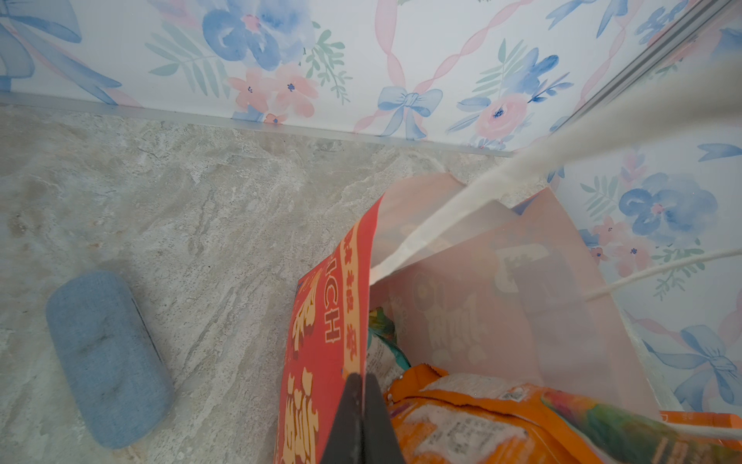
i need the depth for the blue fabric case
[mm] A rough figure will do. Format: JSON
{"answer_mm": 237}
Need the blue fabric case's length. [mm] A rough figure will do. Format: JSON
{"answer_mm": 157}
